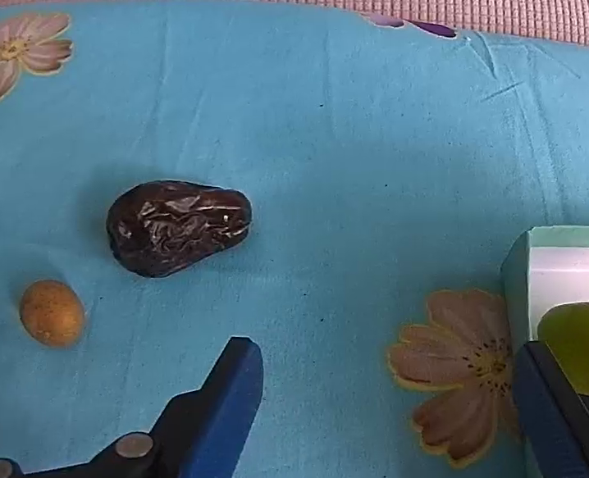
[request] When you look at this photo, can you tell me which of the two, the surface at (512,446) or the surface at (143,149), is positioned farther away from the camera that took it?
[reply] The surface at (143,149).
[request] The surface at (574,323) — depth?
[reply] Approx. 15.4cm.
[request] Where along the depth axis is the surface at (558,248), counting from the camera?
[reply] Approx. 17.9cm.
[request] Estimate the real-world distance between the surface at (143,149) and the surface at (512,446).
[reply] Approx. 20.1cm.
